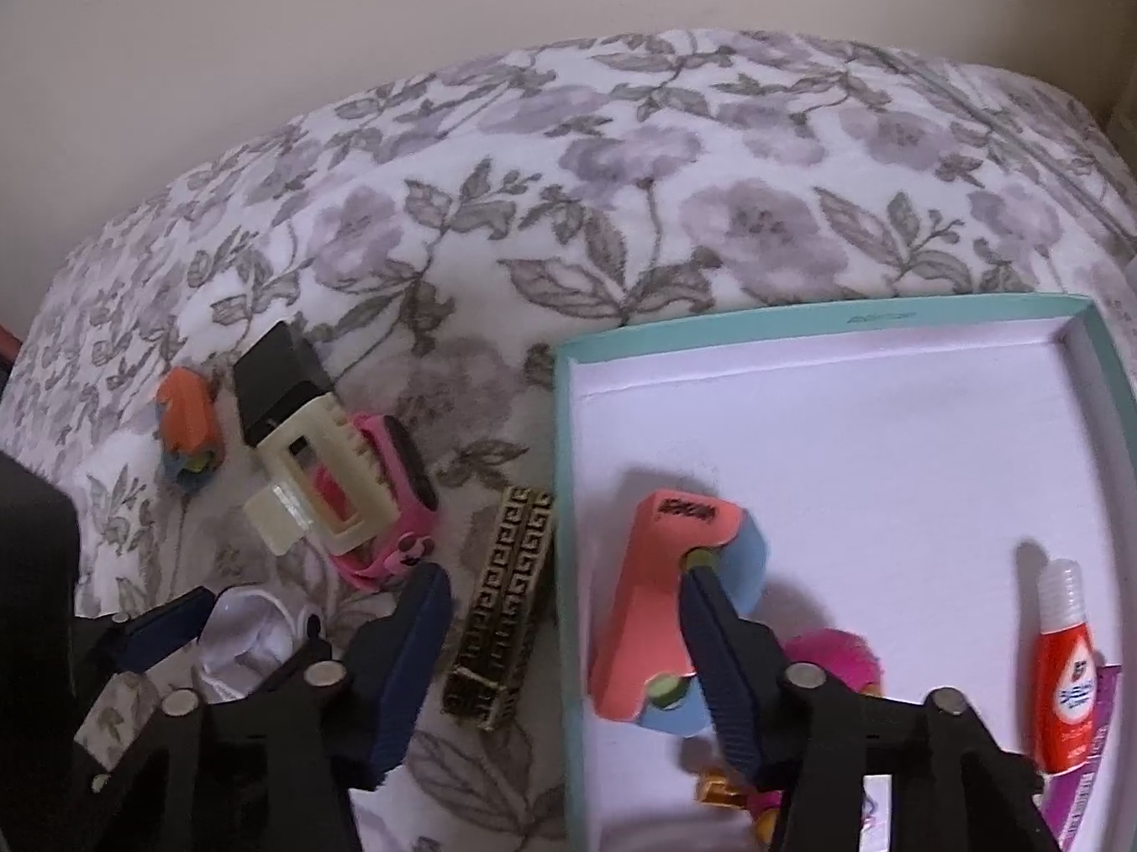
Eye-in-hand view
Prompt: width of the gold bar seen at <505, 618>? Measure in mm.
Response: 22 millimetres

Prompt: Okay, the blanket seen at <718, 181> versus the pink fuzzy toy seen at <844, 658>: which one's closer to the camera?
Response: the pink fuzzy toy

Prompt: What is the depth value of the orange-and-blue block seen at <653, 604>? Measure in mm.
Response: 137 millimetres

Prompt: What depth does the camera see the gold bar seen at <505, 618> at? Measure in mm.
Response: 155 millimetres

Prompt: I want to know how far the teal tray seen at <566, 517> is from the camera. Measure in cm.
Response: 14.9 centimetres

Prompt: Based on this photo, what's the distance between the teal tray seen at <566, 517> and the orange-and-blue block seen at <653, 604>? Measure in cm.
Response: 3.6 centimetres

